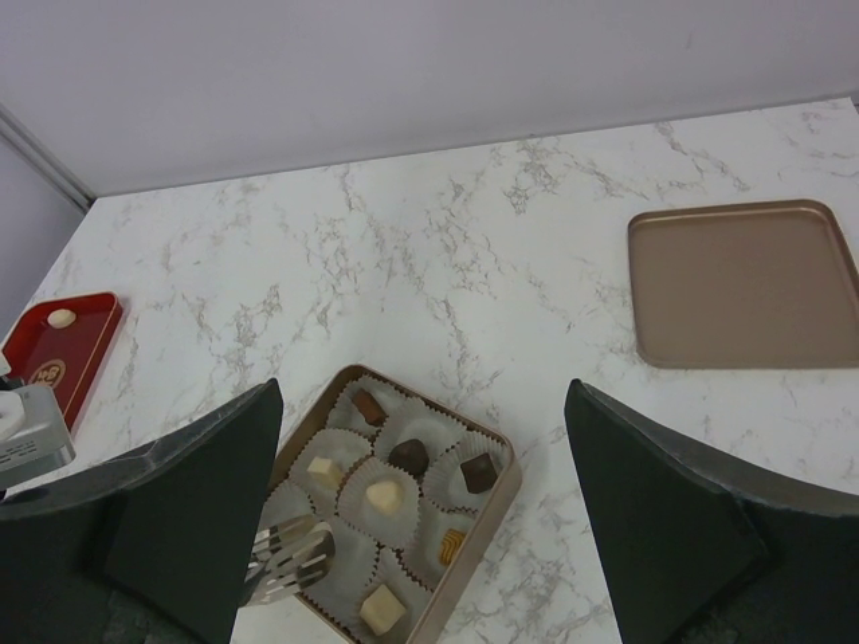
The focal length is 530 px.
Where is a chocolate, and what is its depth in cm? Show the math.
Position in the image: (385, 498)
Edges: (385, 480), (385, 514)
Size in pixels = 514 - 480 = 34 px
Real size ≈ 2.8 cm
Distance = focal length · real size / size in pixels = 530 · 2.8 / 34 = 43.6 cm
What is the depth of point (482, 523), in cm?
38.9
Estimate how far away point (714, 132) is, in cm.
61.3
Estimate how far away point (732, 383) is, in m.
0.444
